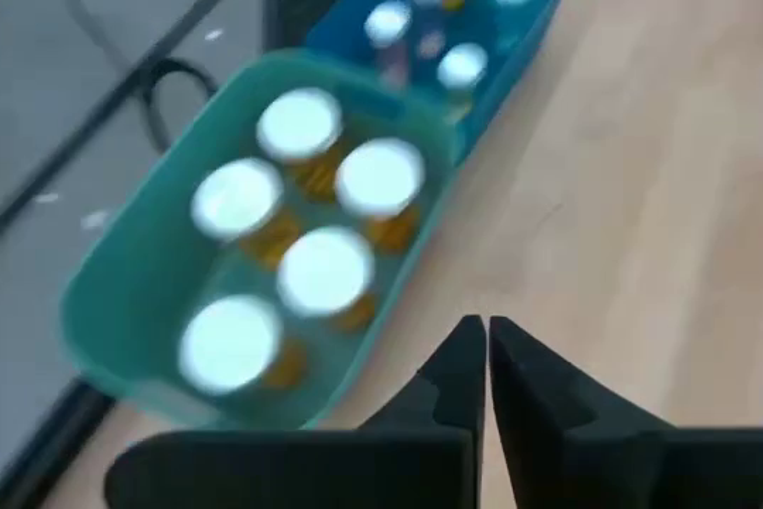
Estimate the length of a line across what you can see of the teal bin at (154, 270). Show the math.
Physical size ≈ 20.6 cm
Edge pixels: (169, 416), (348, 68)
Size in pixels = √((348 − 169)² + (416 − 68)²) = 391 px
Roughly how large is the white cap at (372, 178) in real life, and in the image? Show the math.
Physical size ≈ 4.8 cm
Edge pixels: (336, 178), (423, 178)
Size in pixels = 423 − 336 = 87 px
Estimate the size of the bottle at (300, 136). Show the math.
Physical size ≈ 5.9 cm
Edge pixels: (300, 89), (300, 188)
Size in pixels = 188 − 89 = 99 px
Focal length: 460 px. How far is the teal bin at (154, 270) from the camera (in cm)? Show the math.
Distance = focal length × physical size ÷ size in pixels = 460 × 20.6 ÷ 391 = 24.2 cm
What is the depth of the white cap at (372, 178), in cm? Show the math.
Distance = focal length × physical size ÷ size in pixels = 460 × 4.8 ÷ 87 = 25.4 cm
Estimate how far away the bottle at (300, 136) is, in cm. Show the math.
Distance = focal length × physical size ÷ size in pixels = 460 × 5.9 ÷ 99 = 27.4 cm
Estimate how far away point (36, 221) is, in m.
1.247
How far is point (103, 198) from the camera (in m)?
1.269
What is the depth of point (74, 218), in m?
1.248
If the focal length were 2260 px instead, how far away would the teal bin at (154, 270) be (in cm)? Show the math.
Distance = focal length × physical size ÷ size in pixels = 2260 × 20.6 ÷ 391 = 119.1 cm
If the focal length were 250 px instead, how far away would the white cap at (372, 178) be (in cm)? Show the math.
Distance = focal length × physical size ÷ size in pixels = 250 × 4.8 ÷ 87 = 13.8 cm
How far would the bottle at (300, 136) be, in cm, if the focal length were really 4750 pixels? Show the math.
Distance = focal length × physical size ÷ size in pixels = 4750 × 5.9 ÷ 99 = 283.1 cm
